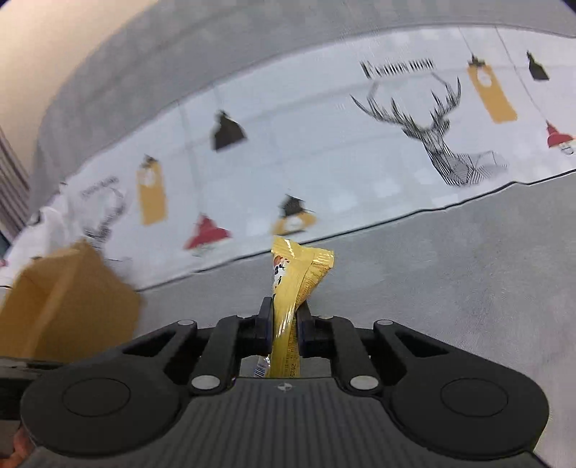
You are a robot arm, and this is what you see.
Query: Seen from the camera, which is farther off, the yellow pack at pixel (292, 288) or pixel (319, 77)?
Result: pixel (319, 77)
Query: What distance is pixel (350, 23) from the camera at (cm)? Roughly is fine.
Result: 32 centimeters
